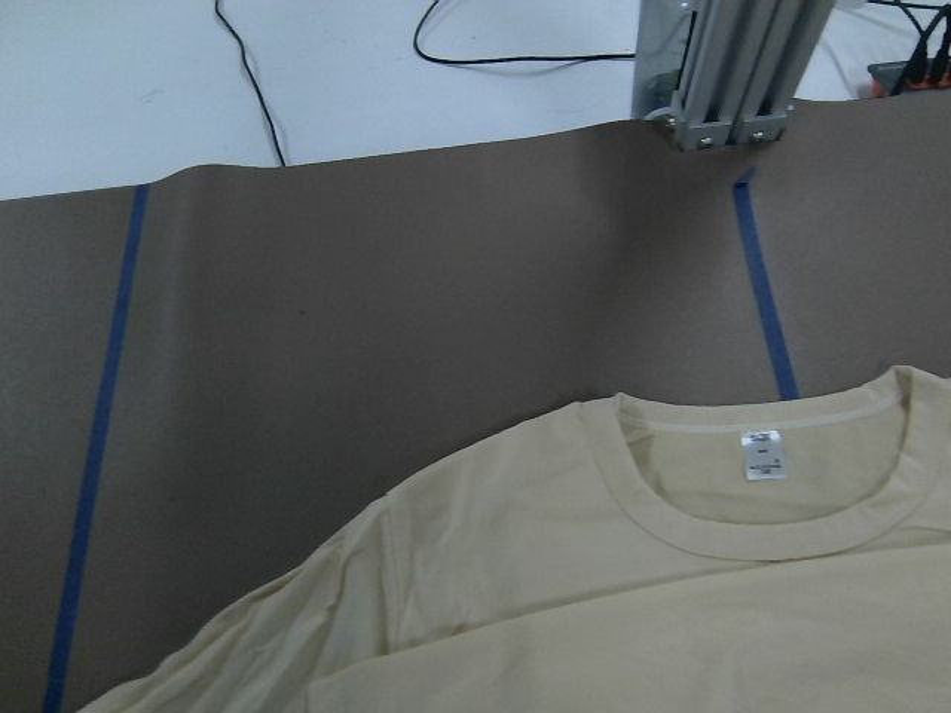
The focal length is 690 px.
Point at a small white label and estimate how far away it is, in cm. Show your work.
Position in the image: (761, 456)
Endpoints: (760, 432), (766, 480)
Size in pixels = √((766 − 760)² + (480 − 432)²) = 48 px
True size ≈ 2.6 cm
Distance = focal length × true size / size in pixels = 690 × 2.6 / 48 = 37.4 cm
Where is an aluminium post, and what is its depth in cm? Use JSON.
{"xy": [727, 76], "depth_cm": 39.0}
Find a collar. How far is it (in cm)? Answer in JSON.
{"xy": [773, 528], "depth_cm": 35.0}
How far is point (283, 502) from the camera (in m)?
0.382
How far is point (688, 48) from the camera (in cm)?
40.0
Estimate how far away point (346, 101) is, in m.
0.638
